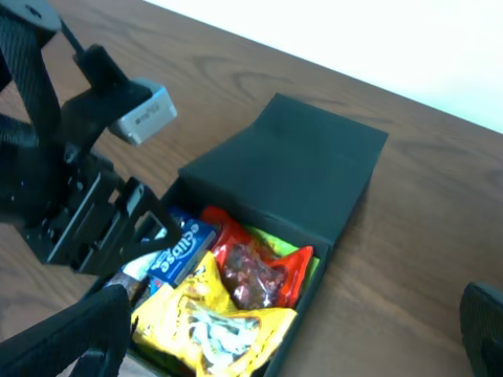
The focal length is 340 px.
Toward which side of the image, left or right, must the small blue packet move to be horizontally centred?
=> right
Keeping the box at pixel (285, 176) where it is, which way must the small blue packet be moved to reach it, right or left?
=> right
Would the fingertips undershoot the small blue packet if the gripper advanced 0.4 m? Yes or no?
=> no
